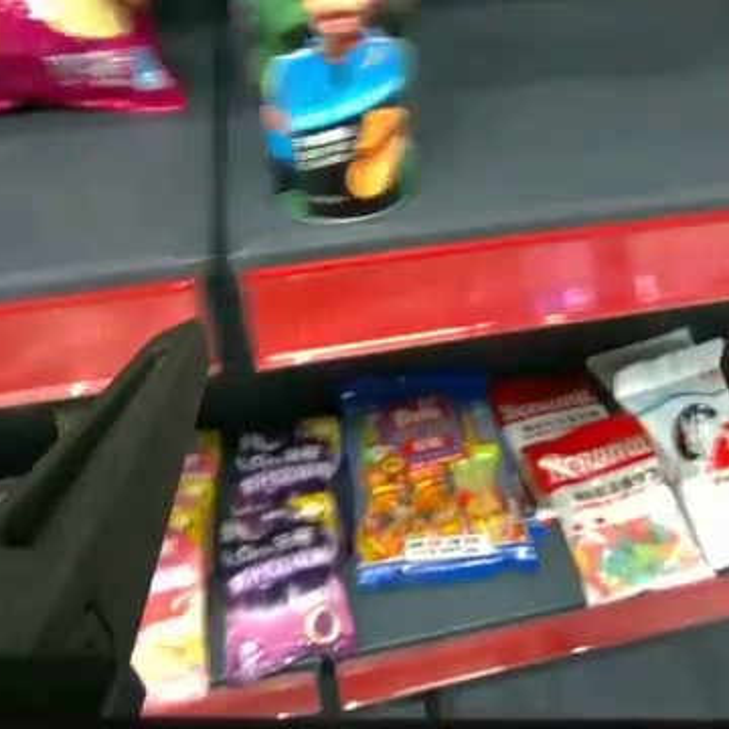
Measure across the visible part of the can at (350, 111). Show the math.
Actual span ~ 5.8 cm
Endpoints: (260, 111), (408, 111)
Span in pixels = 408 - 260 = 148 px
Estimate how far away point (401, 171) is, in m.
0.277
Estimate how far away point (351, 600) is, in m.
0.588
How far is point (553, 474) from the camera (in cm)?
64.4
